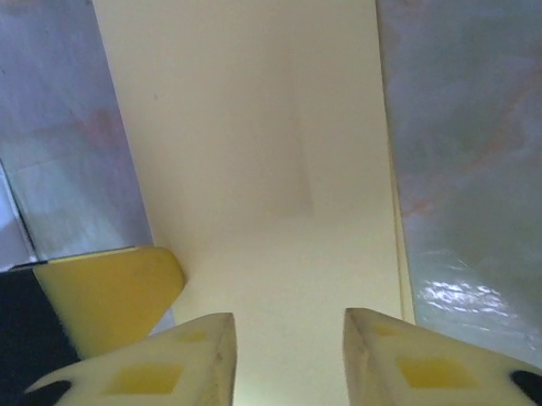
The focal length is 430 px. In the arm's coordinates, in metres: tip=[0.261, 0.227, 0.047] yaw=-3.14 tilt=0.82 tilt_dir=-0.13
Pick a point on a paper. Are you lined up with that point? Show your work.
Paper: at (236, 11)
Going straight down, the gripper lands at: (382, 267)
Error right in the picture: about -0.053 m
Error up in the picture: about 0.066 m
Picture right, in the arm's axes = (cos(yaw), sin(yaw)) = (cos(-3.14), sin(-3.14)) = (-1.000, -0.002)
Picture up, in the arm's axes = (-sin(yaw), cos(yaw)) = (0.002, -1.000)
Move = error right * picture right + error up * picture up = -0.053 * (-1.000, -0.002) + 0.066 * (0.002, -1.000) = (0.053, -0.066) m
Target = tip + move = (0.261, 0.227) + (0.053, -0.066) = (0.314, 0.161) m
Length of the move = sqrt(0.053^2 + (-0.066)^2) = 0.085 m
Lined up (within 0.02 m)? 0.085 >= 0.02, so no
